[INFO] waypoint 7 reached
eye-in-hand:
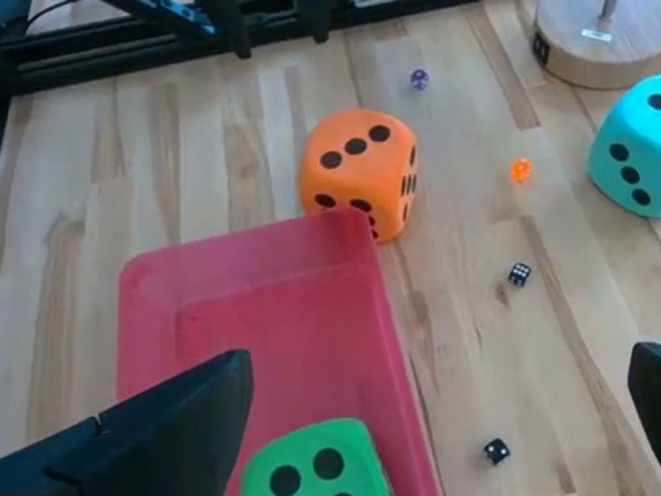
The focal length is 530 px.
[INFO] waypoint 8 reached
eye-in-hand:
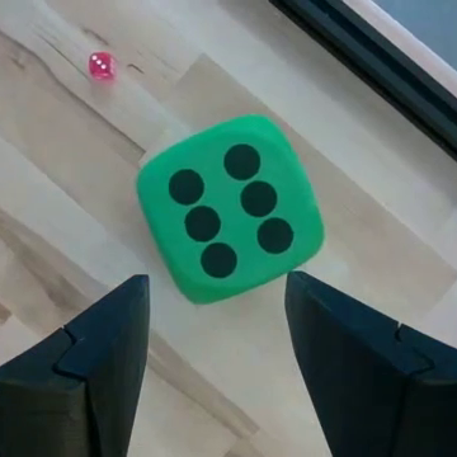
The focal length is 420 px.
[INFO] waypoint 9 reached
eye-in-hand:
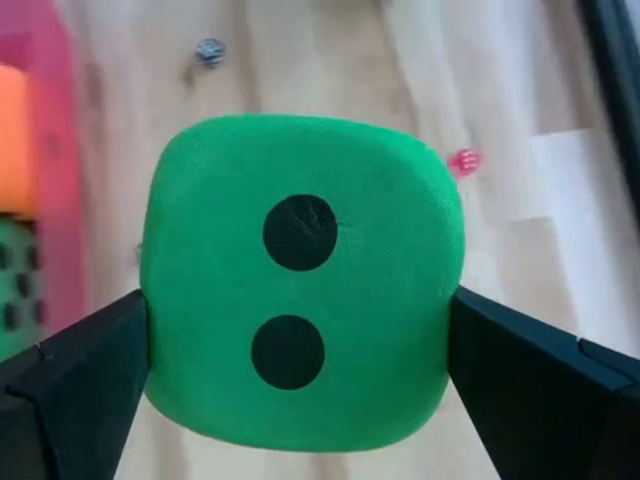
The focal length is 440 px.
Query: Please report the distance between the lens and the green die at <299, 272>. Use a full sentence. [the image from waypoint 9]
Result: Looking through the camera, the green die at <299, 272> is about 9.8 cm away.
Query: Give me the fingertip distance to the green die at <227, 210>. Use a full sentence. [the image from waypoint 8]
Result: From the fingertips, the distance to the green die at <227, 210> comes to 9.1 cm.
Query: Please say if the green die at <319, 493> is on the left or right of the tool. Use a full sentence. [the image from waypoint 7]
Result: For alignment with the green die at <319, 493>, the direction of travel is left.
